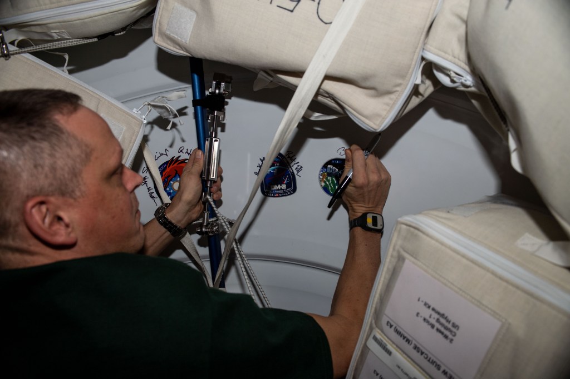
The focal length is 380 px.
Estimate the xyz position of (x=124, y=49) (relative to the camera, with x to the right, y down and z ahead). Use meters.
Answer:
(-0.41, -0.35, 0.96)

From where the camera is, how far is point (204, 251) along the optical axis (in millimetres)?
1179

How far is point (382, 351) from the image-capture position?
646 millimetres

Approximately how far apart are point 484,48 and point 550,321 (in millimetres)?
361

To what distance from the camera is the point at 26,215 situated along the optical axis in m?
0.58

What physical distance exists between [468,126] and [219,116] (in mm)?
551

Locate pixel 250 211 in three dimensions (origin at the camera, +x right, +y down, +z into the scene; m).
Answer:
(-0.10, 0.06, 1.08)

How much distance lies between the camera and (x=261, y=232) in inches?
43.9

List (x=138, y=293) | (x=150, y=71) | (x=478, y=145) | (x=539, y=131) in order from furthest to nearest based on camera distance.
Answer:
(x=150, y=71) → (x=478, y=145) → (x=138, y=293) → (x=539, y=131)

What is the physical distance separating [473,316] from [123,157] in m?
0.77

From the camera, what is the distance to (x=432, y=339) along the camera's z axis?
1.87ft

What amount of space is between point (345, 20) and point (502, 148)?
42cm

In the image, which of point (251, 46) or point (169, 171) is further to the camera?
point (169, 171)

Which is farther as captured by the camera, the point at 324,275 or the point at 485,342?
the point at 324,275

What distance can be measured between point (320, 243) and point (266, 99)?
419 millimetres

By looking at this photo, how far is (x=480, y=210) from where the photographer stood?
61cm

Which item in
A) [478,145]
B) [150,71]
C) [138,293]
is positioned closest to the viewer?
[138,293]

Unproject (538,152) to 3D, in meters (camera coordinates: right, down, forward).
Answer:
(0.31, -0.04, 0.46)

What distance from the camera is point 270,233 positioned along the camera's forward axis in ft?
3.65

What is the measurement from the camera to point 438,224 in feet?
1.91

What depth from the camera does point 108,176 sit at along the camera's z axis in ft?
2.22

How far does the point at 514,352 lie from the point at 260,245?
74cm
